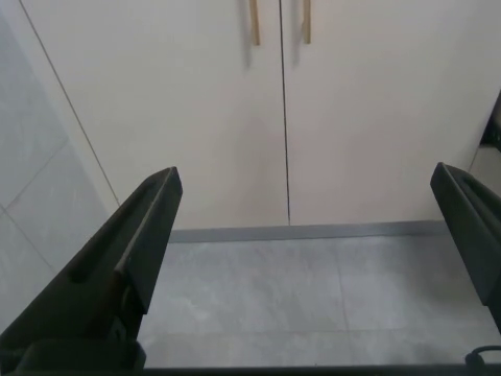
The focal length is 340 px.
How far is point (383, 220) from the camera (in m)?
0.903
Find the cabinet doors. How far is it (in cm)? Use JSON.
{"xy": [367, 106], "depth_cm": 67.1}
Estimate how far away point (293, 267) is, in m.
0.937
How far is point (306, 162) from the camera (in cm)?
76.1
